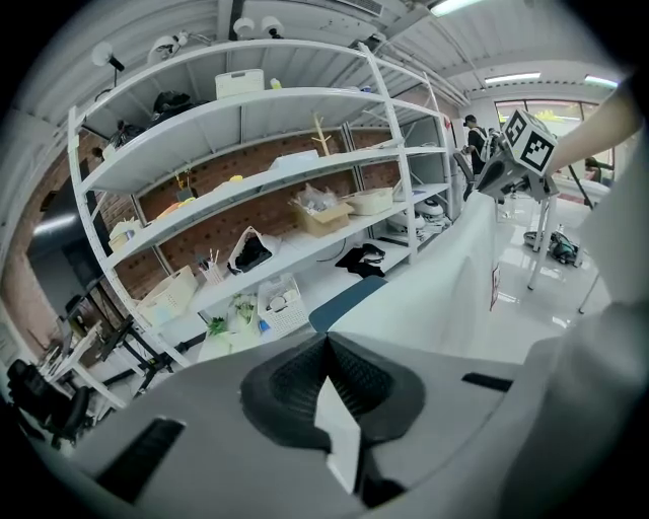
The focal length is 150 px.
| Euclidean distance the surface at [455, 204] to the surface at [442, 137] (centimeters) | 89.7 |
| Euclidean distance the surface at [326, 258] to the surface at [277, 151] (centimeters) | 109.7 |
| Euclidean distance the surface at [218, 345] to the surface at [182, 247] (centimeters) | 82.3 |
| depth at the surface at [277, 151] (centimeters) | 112.3 |
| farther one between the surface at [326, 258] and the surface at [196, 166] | surface at [326, 258] |
